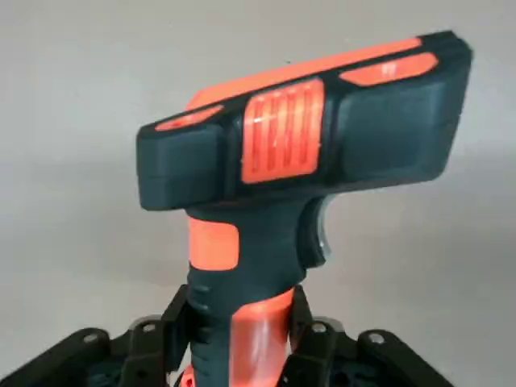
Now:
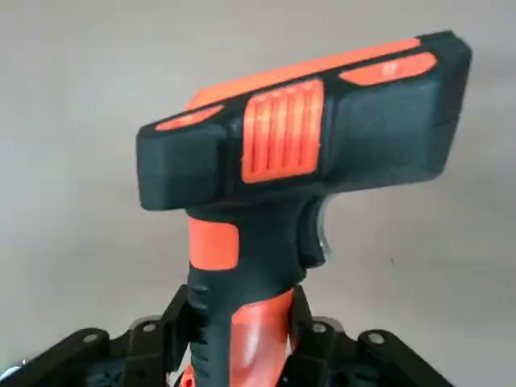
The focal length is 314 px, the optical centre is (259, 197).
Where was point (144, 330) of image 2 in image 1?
on the gripper
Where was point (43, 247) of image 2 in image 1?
[112, 321]
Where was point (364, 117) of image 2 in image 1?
moved
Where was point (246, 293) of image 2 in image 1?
moved
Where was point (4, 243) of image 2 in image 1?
[62, 316]
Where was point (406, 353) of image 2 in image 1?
on the gripper
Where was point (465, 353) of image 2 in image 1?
out of view
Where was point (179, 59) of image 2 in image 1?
hidden
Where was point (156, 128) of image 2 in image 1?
on the gripper
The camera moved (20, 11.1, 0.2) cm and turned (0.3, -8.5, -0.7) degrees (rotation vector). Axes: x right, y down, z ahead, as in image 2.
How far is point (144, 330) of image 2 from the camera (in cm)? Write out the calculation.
Match in image 1: it moves with the camera, so can't triangulate
Estimated depth: about 10.5 cm
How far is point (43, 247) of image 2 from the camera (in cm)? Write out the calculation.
Match in image 1: (112, 321)
Lens distortion: small
Corrected for the turn = (112, 321) rotated by (-0.3, 8.5, 0.7) degrees = (164, 315)
Shift in x = 164 - 43 = 121 px
Pixels from centre = 164 - 259 = -95 px
Depth = (focal length * move right - pixels from centre * move ahead) / shift = (314 * 20 - (-95) * 0.2) / 121 = (6280 - (-19)) / 121 = 6299 / 121 = 52.1 cm
